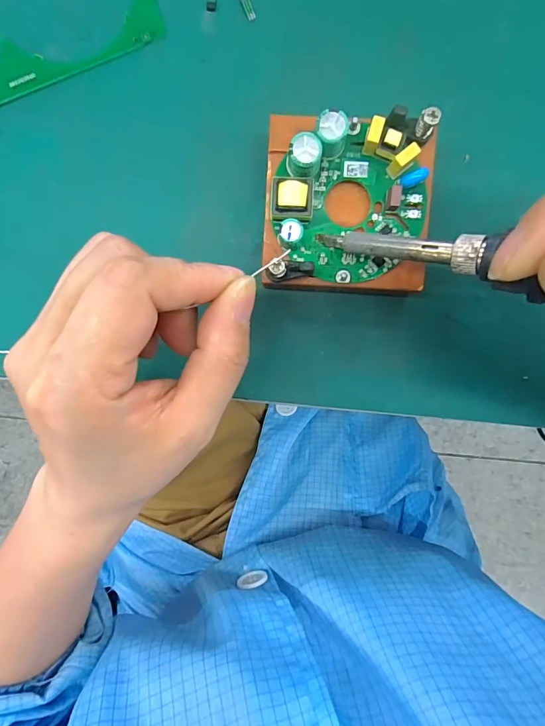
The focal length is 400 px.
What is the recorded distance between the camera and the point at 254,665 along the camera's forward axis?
0.595 feet

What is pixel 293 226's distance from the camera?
158 millimetres

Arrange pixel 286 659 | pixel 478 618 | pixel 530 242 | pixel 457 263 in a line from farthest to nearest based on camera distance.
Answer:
pixel 478 618, pixel 286 659, pixel 457 263, pixel 530 242

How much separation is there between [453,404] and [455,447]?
0.85 meters

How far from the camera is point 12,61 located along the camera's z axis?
185 mm

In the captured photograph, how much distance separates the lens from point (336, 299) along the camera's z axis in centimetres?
19.4

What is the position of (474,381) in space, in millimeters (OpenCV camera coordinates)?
(101, 9, 198)

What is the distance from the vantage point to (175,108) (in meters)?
0.19

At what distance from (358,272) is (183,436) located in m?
0.10

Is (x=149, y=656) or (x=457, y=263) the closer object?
(x=457, y=263)

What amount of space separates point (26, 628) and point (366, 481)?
25.2cm

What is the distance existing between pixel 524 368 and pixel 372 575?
0.473 feet

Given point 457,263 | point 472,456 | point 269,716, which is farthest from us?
point 472,456

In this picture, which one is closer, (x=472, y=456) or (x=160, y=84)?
(x=160, y=84)

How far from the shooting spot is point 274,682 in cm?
17.5

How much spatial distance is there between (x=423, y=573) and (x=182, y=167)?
26.4cm

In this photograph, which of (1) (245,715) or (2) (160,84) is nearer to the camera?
(1) (245,715)

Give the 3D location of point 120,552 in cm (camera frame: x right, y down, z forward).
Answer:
(-14.1, 17.6, 36.6)

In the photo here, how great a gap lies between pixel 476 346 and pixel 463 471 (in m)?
0.88

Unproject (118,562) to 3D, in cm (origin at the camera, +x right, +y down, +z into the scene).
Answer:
(-14.3, 18.5, 36.7)

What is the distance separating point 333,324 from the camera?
7.71 inches

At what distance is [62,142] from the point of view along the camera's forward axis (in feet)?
0.63

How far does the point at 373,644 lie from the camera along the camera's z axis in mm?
195
